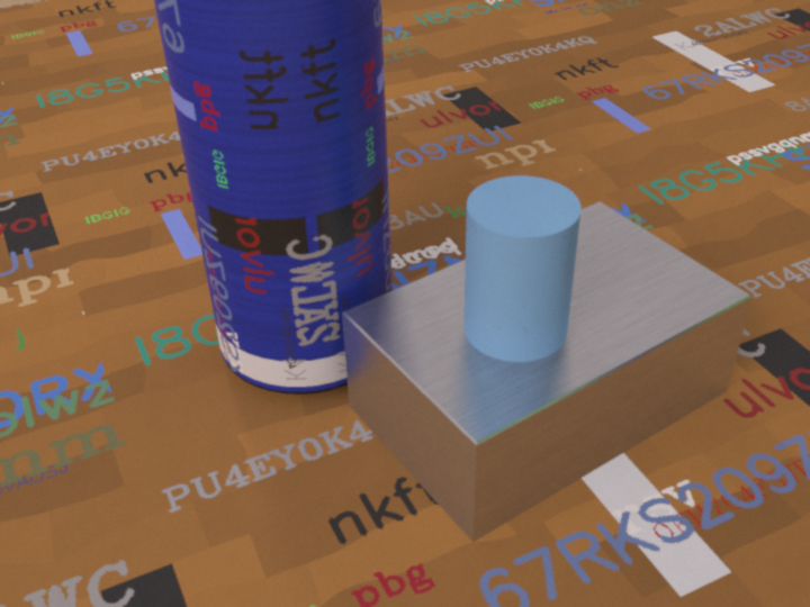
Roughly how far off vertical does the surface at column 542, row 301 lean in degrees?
0 degrees.
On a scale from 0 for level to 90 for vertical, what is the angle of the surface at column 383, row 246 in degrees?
90 degrees.
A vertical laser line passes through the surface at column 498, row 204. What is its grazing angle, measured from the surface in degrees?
90 degrees.
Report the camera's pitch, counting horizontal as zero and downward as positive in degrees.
39 degrees.
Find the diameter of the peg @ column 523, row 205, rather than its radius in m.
0.03 m.
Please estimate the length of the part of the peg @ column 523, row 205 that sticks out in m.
0.04 m.
